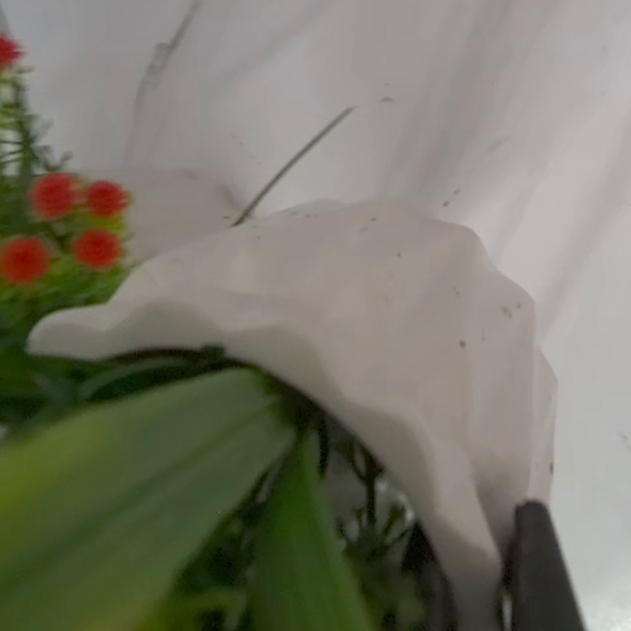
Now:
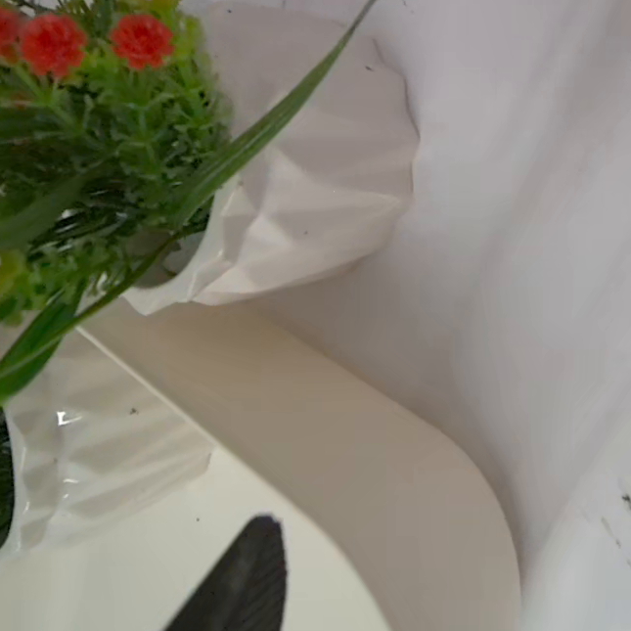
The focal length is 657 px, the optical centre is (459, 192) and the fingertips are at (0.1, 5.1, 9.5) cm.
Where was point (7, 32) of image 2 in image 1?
out of view
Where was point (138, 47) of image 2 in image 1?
[95, 254]
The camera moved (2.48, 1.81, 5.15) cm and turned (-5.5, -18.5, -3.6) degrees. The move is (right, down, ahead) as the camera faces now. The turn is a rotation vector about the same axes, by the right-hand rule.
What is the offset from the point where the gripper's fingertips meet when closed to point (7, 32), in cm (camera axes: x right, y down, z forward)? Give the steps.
Same point in image 1: out of view, so can't triangulate
Estimated depth ≈ 10.4 cm
Right of the camera ≈ -7.2 cm
Down from the camera ≈ -2.3 cm
Offset = (right, down, depth) - fingertips = (-7.2, -2.3, 10.4) - (0.1, 5.1, 9.5) = (-7.3, -7.4, 0.9) cm
Between the fingers? no
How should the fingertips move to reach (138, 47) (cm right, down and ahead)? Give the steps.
Same point in image 1: (95, 254)
Lens distortion: small
Without the rotation = (95, 254) rotated by (5.5, 18.5, 3.6) degrees = (337, 173)
Shift in x = 337 - 138 = 199 px
Pixels from centre = 337 - 459 = -122 px
Depth = (focal length · move right - pixels from centre · move ahead) / shift = (657 · 2.48 - (-122) · 5.15) / 199 = (1629.36 - (-628.3)) / 199 = 2257.66 / 199 = 11.3 cm
Right of the camera ≈ -5.6 cm
Down from the camera ≈ -2.3 cm
Offset = (right, down, depth) - fingertips = (-5.6, -2.3, 11.3) - (0.1, 5.1, 9.5) = (-5.7, -7.4, 1.8) cm
Between the fingers? no
